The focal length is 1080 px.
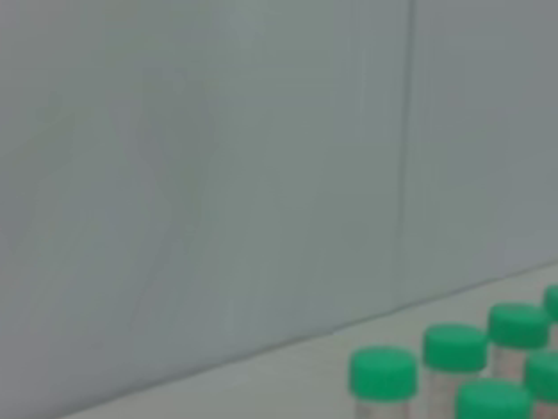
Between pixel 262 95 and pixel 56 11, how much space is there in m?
0.152

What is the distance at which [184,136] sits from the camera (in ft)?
2.012

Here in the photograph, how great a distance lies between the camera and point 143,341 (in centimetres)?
62.3

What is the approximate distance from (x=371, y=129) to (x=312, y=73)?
0.228 ft

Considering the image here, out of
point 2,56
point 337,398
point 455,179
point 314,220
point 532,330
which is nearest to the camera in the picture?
point 532,330

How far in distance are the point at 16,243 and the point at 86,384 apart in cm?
9.7

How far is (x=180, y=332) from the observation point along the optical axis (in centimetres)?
64.1

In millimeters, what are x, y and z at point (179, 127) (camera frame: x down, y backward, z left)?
(-46, -610, 56)

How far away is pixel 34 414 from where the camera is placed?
58.1 cm

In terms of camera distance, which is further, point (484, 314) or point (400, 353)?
point (484, 314)

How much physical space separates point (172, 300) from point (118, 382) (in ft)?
0.184

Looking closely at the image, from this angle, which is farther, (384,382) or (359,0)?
(359,0)

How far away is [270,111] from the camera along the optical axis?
2.147 feet

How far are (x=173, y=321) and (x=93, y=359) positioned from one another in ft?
0.186

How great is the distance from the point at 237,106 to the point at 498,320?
0.285m

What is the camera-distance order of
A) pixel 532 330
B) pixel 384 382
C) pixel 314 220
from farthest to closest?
pixel 314 220 > pixel 532 330 > pixel 384 382

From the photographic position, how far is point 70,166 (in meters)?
0.566

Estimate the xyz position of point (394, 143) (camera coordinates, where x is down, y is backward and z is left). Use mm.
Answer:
(-45, -738, -78)

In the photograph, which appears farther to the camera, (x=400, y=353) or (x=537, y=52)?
(x=537, y=52)

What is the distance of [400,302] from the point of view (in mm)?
775

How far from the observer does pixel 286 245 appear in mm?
686

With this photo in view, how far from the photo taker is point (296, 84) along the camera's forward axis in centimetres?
66.5

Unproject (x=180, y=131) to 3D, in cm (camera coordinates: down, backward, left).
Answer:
(-4.5, -61.1, 5.5)
